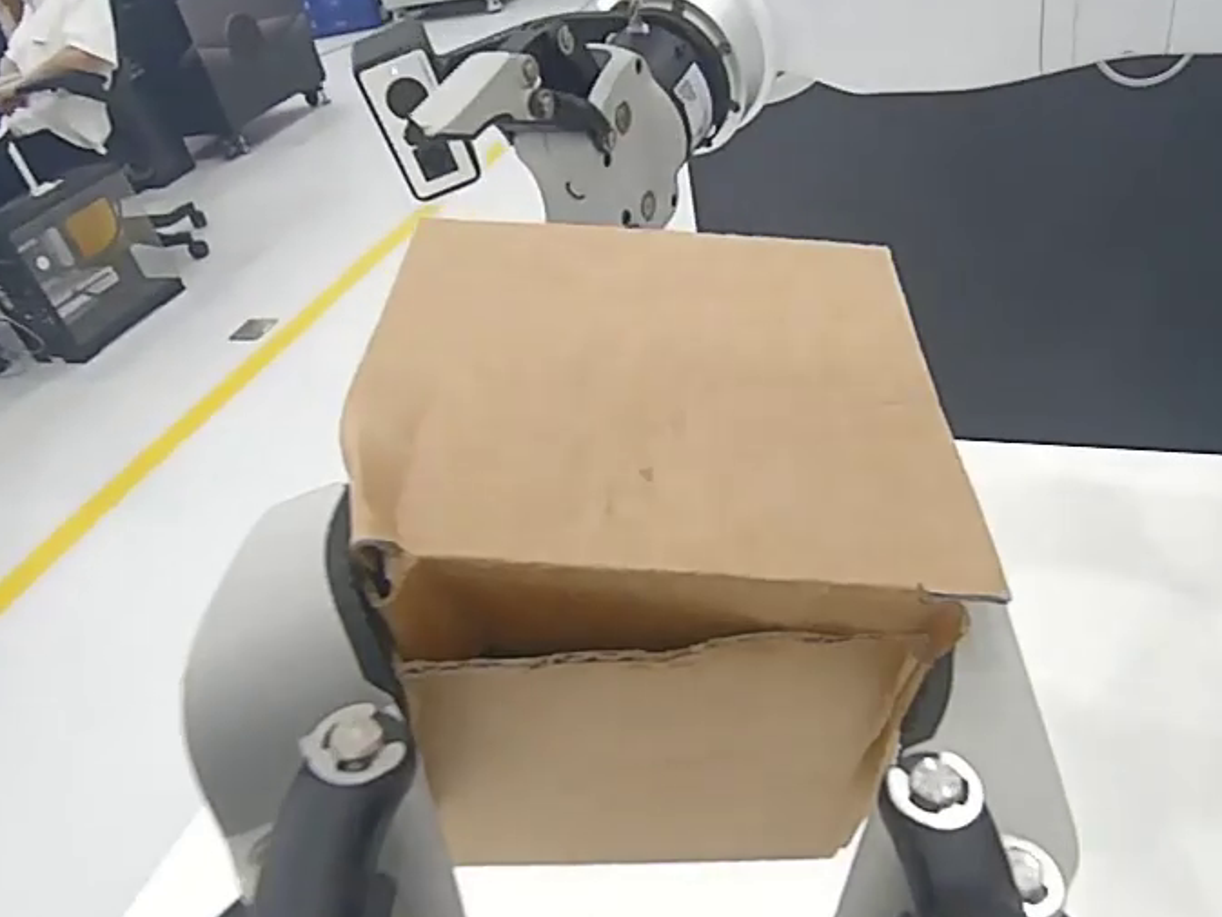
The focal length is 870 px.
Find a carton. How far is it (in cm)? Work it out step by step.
Pixel: (661, 442)
Edges: (351, 545), (988, 534)
Span in pixels = √((988 − 351)² + (545 − 534)²) = 637 px
Physical span ≈ 7.6 cm
Depth = focal length × physical span ÷ span in pixels = 870 × 7.6 ÷ 637 = 10.4 cm
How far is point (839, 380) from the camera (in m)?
0.12
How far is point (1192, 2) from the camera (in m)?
0.32
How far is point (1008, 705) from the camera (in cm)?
10.0
